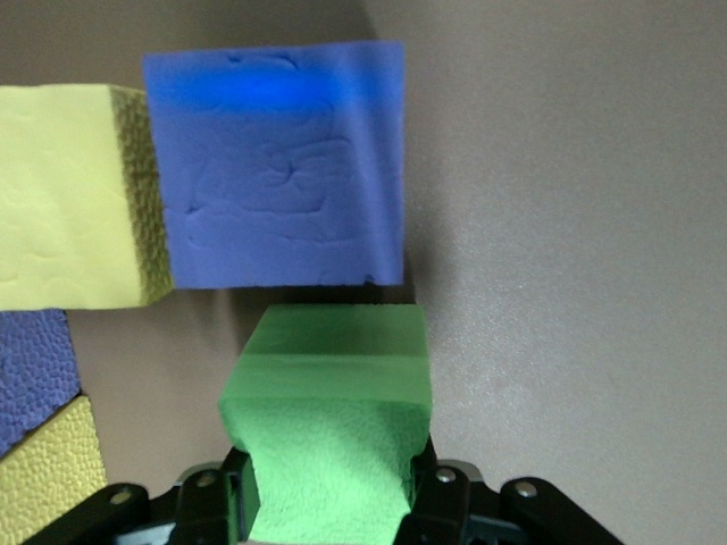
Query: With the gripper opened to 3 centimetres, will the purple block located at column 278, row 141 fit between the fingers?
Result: No
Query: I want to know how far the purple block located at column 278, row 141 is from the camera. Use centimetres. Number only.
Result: 10.5
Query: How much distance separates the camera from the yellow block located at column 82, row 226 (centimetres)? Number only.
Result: 11.4
